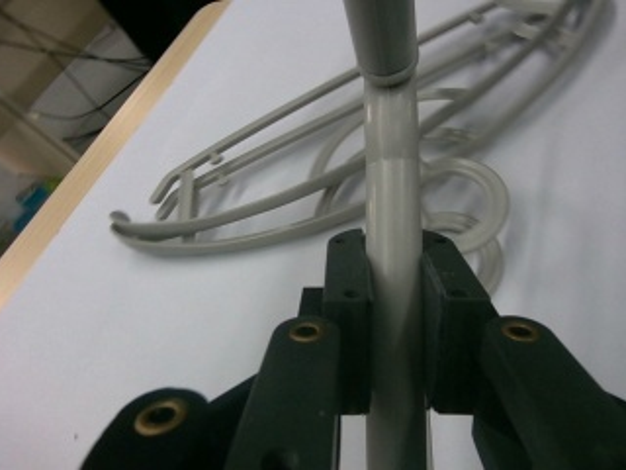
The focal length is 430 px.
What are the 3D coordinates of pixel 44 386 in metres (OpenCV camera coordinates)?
(-0.188, 0.107, 0.316)

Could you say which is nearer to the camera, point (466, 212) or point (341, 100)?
point (466, 212)

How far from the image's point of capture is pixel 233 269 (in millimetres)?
305

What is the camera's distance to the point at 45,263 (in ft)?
1.291

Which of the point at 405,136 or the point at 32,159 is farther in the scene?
the point at 32,159

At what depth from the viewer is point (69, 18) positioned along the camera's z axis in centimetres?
145.3

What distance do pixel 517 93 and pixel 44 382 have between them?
0.393 m

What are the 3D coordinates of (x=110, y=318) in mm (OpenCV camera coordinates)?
(-148, 61, 326)

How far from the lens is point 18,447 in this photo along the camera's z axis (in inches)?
11.62

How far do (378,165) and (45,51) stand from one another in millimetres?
1672

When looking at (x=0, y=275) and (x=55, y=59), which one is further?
(x=55, y=59)

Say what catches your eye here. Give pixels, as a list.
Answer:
- grey plastic hanger [388, 126]

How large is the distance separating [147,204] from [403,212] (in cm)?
33.0

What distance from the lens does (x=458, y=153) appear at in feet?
0.889

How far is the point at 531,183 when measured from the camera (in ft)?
0.813

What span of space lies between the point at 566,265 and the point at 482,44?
0.636 ft

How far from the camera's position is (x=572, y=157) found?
0.245 metres

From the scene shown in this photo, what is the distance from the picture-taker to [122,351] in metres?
0.305
